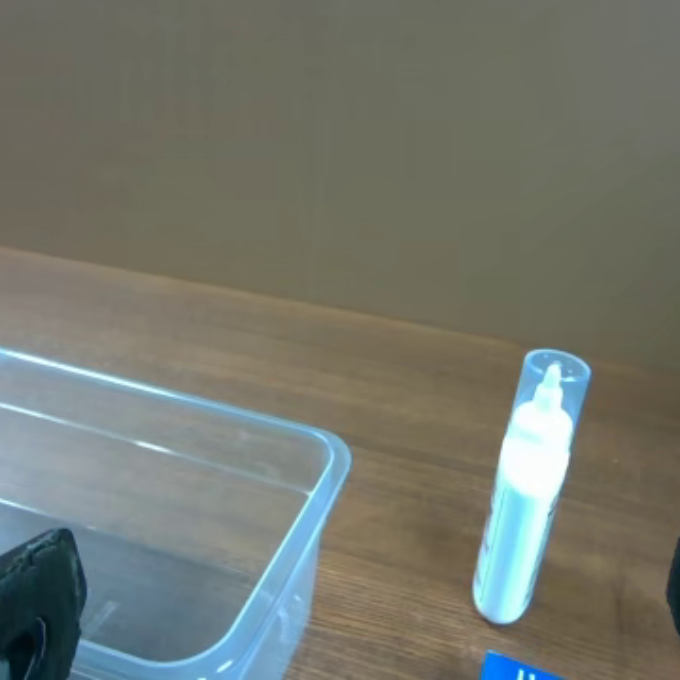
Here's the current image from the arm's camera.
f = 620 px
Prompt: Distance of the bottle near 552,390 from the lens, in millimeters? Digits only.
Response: 269

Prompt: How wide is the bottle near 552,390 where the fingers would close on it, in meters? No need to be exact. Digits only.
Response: 0.03

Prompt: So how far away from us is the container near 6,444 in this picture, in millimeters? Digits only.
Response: 389

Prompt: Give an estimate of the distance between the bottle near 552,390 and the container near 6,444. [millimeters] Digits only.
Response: 342

